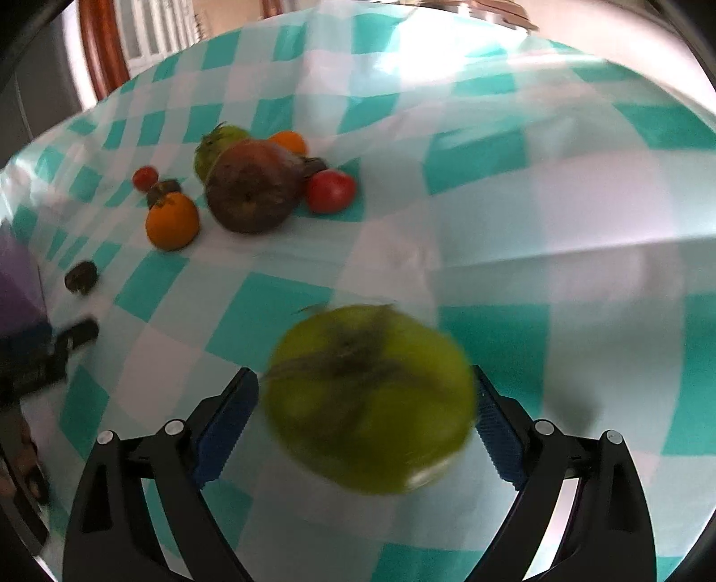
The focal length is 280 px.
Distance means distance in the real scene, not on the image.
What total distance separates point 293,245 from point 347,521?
0.586 feet

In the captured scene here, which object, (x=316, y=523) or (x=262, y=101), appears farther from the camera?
(x=262, y=101)

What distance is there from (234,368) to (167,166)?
13.07 inches

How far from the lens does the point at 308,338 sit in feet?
0.33

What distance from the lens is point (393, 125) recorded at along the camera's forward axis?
23.3 centimetres

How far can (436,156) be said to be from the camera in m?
0.16

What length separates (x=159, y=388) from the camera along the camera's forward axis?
132mm

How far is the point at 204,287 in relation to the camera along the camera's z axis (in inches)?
6.97

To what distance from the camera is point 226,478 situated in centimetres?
10.6

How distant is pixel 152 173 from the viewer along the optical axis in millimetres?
246

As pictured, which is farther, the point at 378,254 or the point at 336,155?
the point at 336,155

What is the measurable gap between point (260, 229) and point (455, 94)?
22.2 centimetres

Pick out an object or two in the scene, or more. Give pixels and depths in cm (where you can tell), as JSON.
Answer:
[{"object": "red tomato", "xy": [330, 190], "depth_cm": 18.8}, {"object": "brown fruit", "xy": [253, 186], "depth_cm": 16.5}, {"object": "green apple-like fruit", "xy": [369, 399]}]

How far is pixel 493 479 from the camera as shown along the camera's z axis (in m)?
0.10

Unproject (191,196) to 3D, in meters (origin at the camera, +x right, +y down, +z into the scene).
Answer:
(-0.187, -0.111, 0.250)

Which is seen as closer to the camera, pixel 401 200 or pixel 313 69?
pixel 401 200

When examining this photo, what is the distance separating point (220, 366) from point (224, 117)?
31.1 centimetres

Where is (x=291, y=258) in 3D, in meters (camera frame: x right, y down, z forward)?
(-0.048, -0.027, 0.189)
